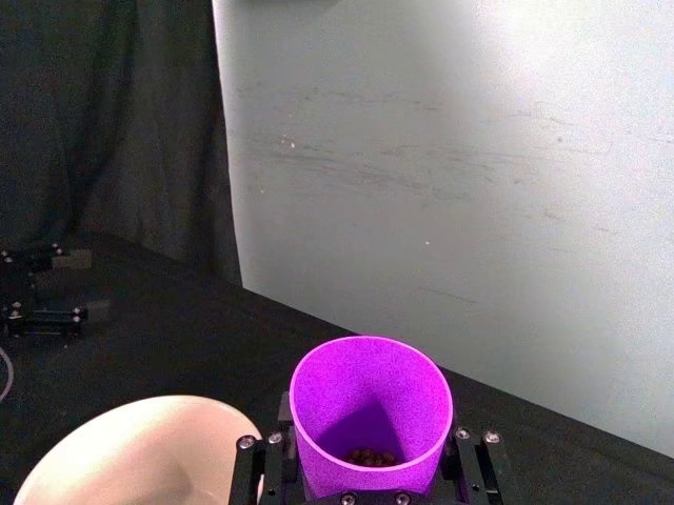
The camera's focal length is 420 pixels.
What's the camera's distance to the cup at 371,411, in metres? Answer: 0.165 metres
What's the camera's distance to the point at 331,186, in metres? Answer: 0.844 metres
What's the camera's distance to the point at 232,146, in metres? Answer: 0.963 metres
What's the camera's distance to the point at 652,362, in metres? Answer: 0.620 metres
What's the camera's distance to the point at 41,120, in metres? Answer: 0.729 metres
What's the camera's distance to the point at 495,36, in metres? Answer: 0.615 metres
